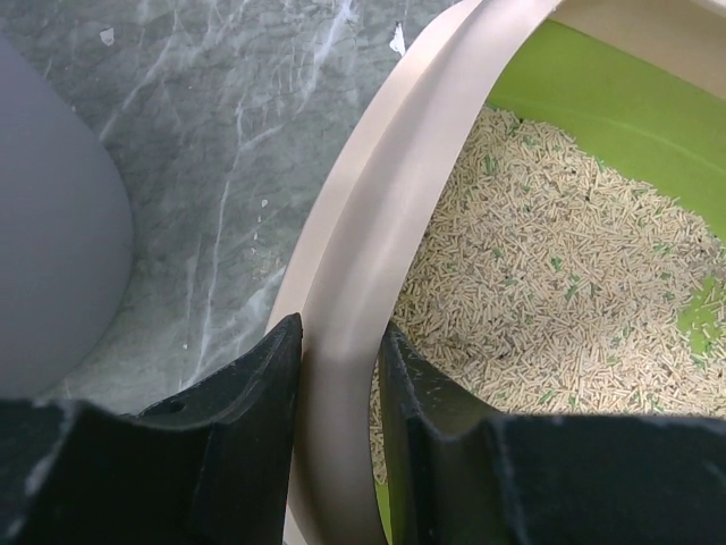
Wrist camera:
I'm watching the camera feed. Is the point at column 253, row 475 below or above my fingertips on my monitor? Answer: In the shot, the point at column 253, row 475 is below the fingertips.
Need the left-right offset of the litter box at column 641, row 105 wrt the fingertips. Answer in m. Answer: I'd say 0.167 meters to the right.
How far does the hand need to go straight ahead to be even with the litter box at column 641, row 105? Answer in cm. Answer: 16.0 centimeters or so.
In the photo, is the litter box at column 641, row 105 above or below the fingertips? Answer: In the photo, the litter box at column 641, row 105 is above the fingertips.
